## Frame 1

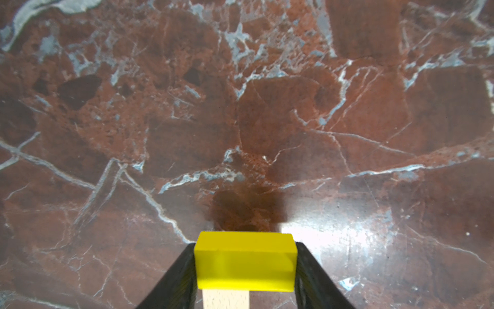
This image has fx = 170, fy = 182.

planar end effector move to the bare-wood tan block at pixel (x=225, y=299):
Left by 1.2 cm; down by 3.5 cm.
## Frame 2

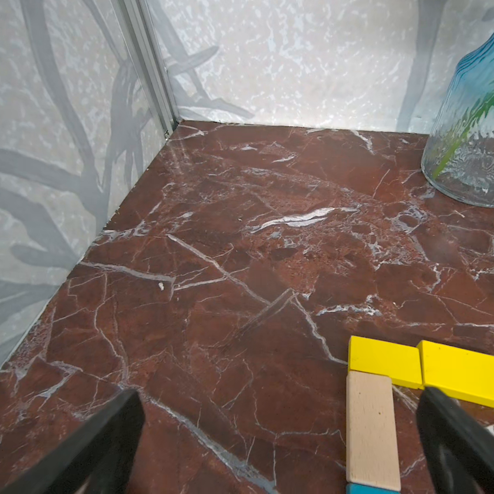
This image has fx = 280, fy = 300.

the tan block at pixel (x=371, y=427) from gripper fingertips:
11.6 cm.
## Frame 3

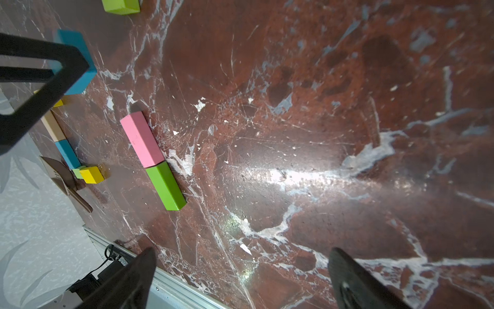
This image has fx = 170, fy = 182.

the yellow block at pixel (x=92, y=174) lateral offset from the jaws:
Left by 29.3 cm.
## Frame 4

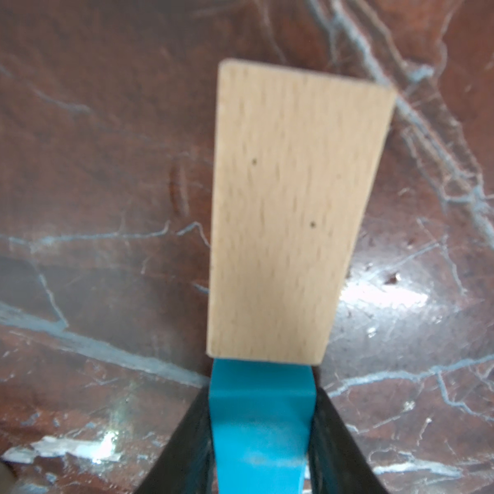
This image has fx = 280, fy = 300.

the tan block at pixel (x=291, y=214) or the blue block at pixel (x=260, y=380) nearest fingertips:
The blue block.
